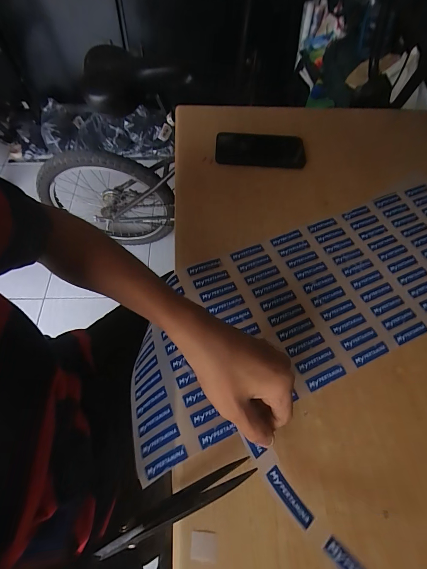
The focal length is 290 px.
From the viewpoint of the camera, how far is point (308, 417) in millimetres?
311

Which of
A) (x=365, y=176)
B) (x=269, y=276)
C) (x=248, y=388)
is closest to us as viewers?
(x=248, y=388)

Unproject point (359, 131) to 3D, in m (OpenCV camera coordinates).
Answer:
(0.273, -0.287, 0.547)

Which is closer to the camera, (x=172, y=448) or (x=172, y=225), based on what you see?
(x=172, y=448)

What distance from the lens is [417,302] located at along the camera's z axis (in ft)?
1.262

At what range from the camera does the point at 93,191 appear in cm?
103.9

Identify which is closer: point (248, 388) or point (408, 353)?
point (248, 388)

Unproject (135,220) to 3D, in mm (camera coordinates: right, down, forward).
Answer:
(-300, -248, 1126)

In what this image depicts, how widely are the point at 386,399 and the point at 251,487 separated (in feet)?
0.573

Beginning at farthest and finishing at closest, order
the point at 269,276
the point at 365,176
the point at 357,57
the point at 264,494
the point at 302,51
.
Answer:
the point at 302,51
the point at 357,57
the point at 365,176
the point at 269,276
the point at 264,494

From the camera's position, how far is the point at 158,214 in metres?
1.097

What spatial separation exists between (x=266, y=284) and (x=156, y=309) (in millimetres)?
178

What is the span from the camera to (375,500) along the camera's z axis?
27.6 centimetres

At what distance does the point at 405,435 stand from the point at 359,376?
6.9 cm

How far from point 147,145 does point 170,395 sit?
1.519 metres

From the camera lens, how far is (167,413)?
0.313m

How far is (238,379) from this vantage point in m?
0.230

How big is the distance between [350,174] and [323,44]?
1088mm

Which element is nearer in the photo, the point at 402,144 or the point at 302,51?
the point at 402,144

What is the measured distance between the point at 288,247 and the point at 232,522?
1.061 ft

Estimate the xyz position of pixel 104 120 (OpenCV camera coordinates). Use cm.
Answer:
(-54.3, -82.0, 146.1)

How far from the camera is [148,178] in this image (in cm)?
94.1
